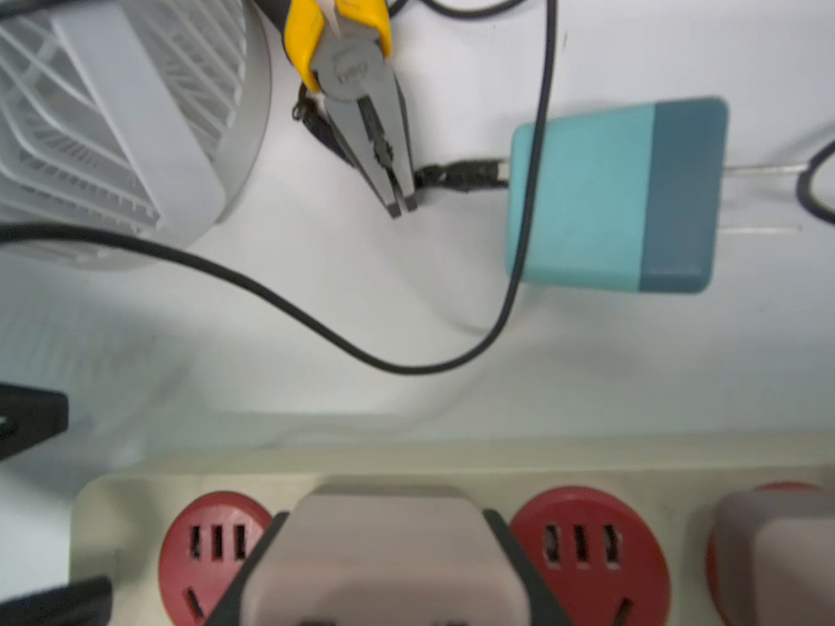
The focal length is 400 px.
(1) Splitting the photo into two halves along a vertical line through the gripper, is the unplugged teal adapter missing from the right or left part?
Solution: left
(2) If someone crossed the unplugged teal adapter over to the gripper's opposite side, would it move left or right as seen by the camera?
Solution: left
